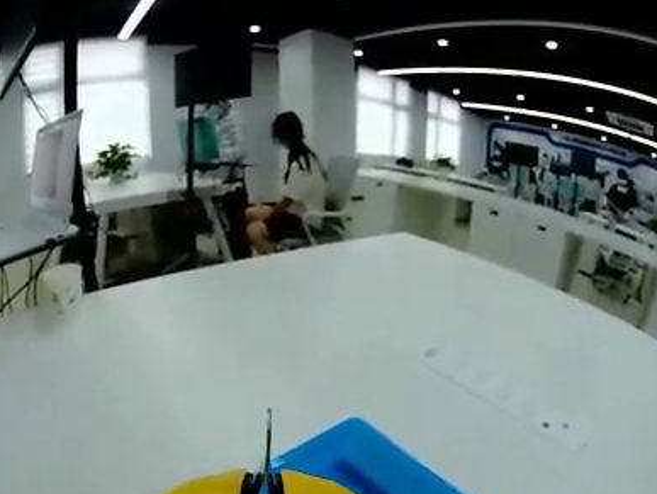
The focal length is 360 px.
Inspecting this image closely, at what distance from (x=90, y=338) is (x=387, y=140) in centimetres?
605.4

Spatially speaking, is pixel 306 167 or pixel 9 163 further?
pixel 9 163

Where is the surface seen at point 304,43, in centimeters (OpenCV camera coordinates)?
(-15.9, -236.4, 367.3)

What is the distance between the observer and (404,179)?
3.40m

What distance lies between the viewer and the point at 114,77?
3.38 m

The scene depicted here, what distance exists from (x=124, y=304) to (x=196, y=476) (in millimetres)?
388

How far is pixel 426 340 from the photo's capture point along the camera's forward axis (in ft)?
1.70

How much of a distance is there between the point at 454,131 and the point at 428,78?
1147 mm

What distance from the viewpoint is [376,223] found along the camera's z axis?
3.33 m

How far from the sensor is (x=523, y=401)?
1.272 feet

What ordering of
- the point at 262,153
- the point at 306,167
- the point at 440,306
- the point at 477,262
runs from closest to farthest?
the point at 440,306 < the point at 477,262 < the point at 306,167 < the point at 262,153

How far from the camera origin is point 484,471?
281 mm

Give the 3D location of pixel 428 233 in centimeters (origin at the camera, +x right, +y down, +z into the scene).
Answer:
(102.8, -15.6, 358.3)

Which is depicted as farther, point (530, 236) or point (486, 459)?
point (530, 236)

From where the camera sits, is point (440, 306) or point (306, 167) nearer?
point (440, 306)

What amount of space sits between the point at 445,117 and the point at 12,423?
724.5 cm

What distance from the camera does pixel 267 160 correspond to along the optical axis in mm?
4815

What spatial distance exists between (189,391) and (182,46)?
4.71m

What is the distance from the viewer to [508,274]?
2.905ft

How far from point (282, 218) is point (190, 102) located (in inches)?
34.38

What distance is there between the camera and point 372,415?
354 millimetres

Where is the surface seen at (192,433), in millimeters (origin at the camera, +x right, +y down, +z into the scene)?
(-127, 180, 294)

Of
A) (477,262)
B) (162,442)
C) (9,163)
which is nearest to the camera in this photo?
(162,442)
